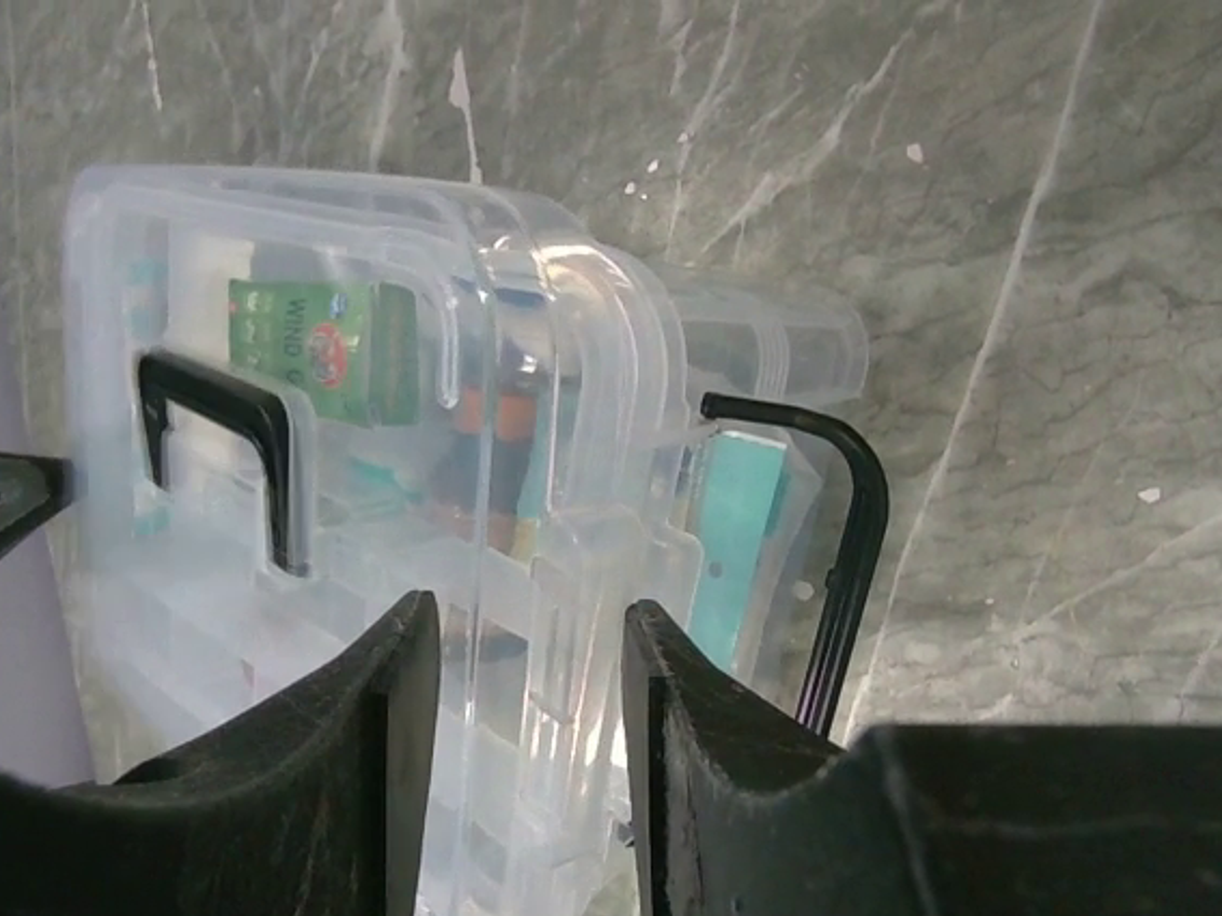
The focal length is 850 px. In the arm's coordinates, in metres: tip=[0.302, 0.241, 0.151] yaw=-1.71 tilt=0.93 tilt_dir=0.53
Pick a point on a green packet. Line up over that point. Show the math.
Green packet: pixel (335, 339)
Where the gripper would land: (570, 600)
Error right in the picture ≈ -0.072 m
Error up in the picture ≈ 0.046 m
Picture right, in the arm's axes = (cos(yaw), sin(yaw)) = (cos(-1.71), sin(-1.71)) = (-0.139, -0.990)
Picture up, in the arm's axes = (-sin(yaw), cos(yaw)) = (0.990, -0.139)
Move = error right × picture right + error up × picture up = -0.072 × (-0.139, -0.990) + 0.046 × (0.990, -0.139) = (0.056, 0.065) m
New position = tip + move = (0.302, 0.241) + (0.056, 0.065) = (0.358, 0.306) m
Length of the move = √(0.056² + 0.065²) = 0.086 m
Already lined up (within 0.02 m)? 0.086 ≥ 0.02, so no
